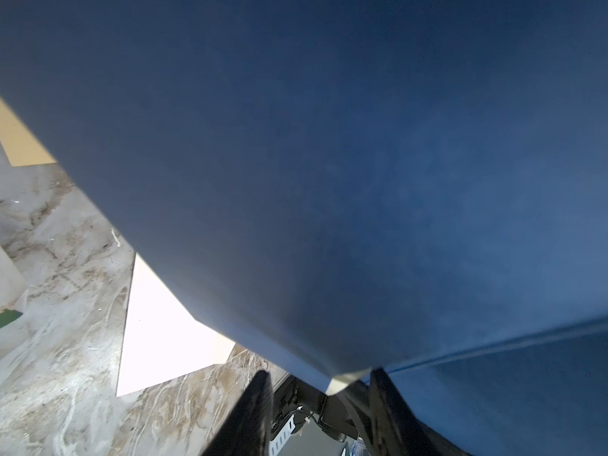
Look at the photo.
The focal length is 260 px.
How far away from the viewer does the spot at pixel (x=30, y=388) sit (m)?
0.220 m

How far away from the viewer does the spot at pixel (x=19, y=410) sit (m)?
0.215 m

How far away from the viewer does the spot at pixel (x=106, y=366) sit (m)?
0.259 m

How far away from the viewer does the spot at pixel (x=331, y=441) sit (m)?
0.643 m

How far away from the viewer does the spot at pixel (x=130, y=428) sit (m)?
0.277 m

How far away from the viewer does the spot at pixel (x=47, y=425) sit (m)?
0.228 m

